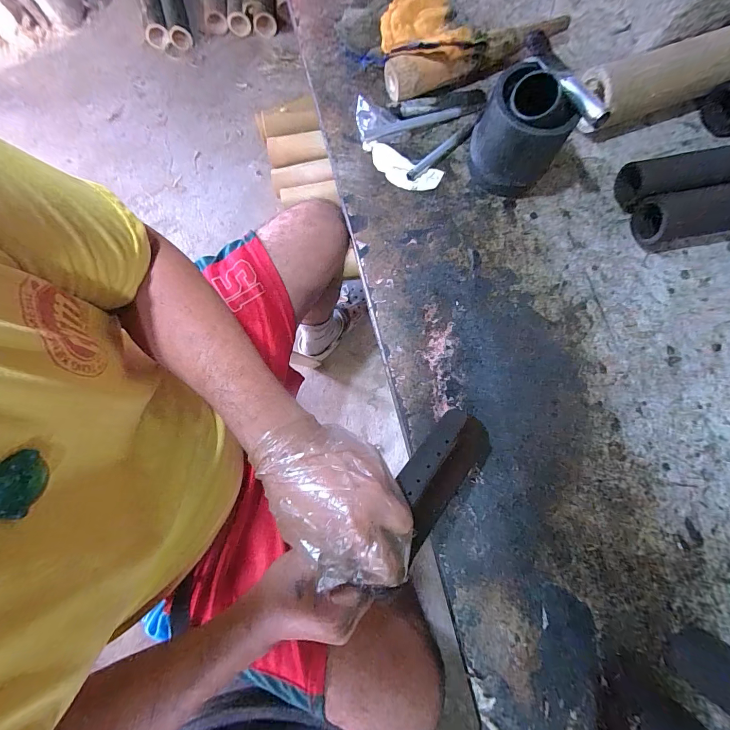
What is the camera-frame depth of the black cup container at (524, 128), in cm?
42.8
